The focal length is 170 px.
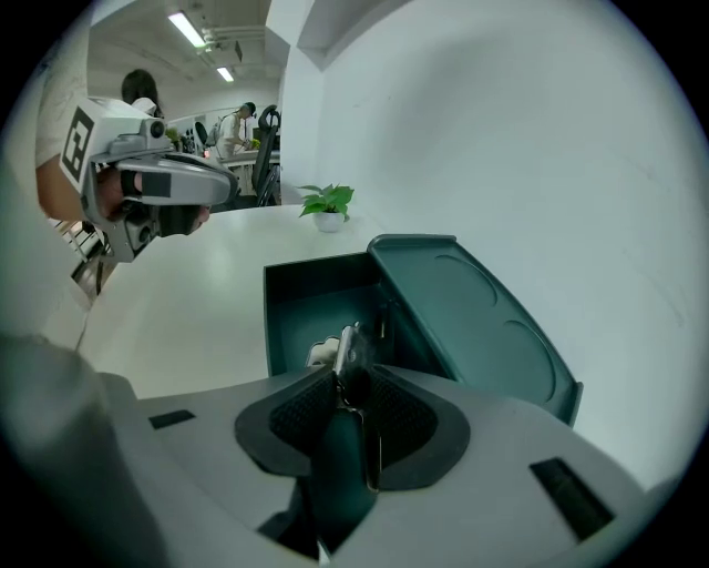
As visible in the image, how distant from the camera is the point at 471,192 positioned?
0.177m

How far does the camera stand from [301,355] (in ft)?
0.498

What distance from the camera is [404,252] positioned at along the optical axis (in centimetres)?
18.2

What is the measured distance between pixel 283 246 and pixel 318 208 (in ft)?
0.300

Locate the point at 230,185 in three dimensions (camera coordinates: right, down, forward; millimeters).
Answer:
(-96, -77, 104)

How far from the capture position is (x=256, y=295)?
0.201 metres

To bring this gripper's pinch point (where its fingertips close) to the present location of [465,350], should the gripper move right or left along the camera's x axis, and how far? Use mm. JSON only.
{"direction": "right", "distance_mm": 92}

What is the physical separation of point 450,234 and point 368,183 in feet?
0.930

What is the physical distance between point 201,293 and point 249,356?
0.129m

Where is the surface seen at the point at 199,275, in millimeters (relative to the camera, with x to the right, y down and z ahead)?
(-237, -11, 208)

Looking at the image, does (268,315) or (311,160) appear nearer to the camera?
(268,315)

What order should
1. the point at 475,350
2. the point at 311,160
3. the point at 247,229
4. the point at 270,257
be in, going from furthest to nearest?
the point at 311,160 > the point at 247,229 > the point at 270,257 > the point at 475,350

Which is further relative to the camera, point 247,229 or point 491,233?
point 247,229

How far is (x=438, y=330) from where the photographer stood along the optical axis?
0.115 m

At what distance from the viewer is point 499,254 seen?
0.535 ft

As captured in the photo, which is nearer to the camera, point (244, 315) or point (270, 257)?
point (244, 315)

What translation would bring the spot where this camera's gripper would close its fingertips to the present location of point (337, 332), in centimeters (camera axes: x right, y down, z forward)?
(-0.8, 0.0, 6.7)

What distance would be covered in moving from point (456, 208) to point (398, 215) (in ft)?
0.452

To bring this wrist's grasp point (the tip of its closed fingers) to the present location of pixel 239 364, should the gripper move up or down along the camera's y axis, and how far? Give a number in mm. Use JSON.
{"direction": "down", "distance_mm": 30}

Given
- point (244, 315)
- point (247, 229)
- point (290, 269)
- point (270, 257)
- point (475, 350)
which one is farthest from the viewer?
point (247, 229)

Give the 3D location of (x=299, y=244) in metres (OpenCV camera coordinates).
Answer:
(-0.094, -0.068, 0.289)

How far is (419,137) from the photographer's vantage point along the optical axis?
0.224 meters

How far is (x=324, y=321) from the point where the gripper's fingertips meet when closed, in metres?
0.078

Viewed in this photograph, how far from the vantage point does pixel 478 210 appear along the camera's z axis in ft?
0.578

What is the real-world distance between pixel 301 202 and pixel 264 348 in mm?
1142

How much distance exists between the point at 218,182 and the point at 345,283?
160 millimetres

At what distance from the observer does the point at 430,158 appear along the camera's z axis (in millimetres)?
220
